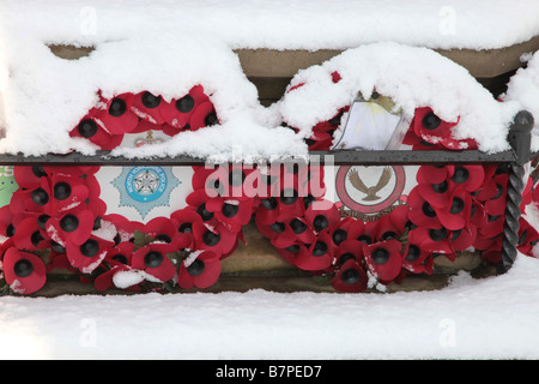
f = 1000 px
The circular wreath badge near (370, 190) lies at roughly 1.73 m from the camera.
